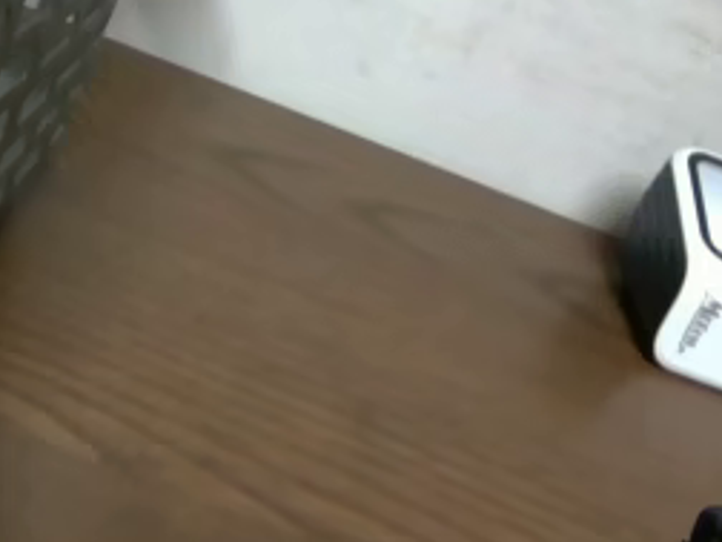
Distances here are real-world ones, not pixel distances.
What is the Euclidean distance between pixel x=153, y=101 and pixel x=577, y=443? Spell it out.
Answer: Twelve inches
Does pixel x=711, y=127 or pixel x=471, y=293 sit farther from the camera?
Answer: Pixel x=711, y=127
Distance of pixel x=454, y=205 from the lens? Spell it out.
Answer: Twenty-four inches
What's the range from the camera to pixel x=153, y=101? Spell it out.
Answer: Twenty-two inches
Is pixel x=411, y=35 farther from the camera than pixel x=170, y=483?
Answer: Yep
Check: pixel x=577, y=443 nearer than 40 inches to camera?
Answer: Yep
